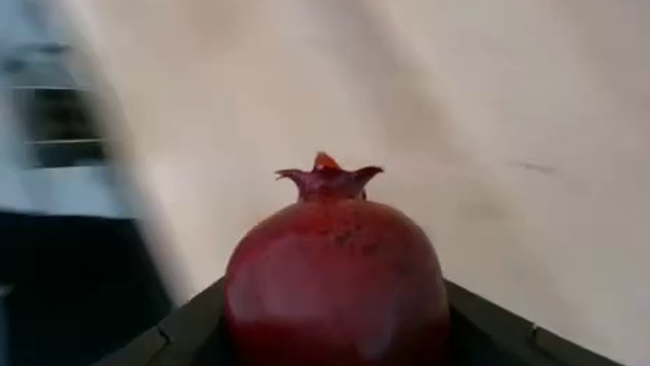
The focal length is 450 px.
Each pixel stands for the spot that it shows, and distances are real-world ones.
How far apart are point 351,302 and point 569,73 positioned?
0.123 meters

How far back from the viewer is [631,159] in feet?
0.481

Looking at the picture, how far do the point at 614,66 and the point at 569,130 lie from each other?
22 millimetres

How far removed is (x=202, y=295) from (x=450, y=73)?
0.422 feet

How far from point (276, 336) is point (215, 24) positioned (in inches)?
7.98

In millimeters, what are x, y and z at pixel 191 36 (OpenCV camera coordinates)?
(-74, -81, 247)

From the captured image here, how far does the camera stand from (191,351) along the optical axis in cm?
6.3

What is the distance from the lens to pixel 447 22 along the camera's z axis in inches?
6.84

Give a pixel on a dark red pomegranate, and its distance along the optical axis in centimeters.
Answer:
[337,322], 7.1 centimeters

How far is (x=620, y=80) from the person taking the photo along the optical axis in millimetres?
147

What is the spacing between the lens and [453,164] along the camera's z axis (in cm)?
17.5

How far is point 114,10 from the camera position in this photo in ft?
0.933

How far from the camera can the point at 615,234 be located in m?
0.149

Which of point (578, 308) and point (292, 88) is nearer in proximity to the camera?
point (578, 308)

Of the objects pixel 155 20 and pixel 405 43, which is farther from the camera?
pixel 155 20

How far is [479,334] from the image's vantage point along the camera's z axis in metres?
0.074

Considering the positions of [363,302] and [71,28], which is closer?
[363,302]

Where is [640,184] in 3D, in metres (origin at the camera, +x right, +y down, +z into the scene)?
(0.096, 0.001, 0.146)
